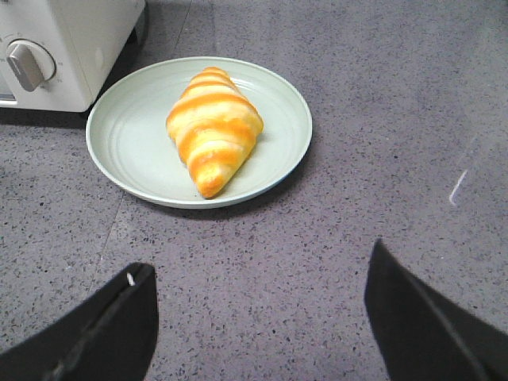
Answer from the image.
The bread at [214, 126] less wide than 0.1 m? yes
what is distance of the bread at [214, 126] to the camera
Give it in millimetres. Roughly 316 mm from the viewpoint.
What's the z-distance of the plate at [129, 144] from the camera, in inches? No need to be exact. Roughly 14 in from the viewpoint.
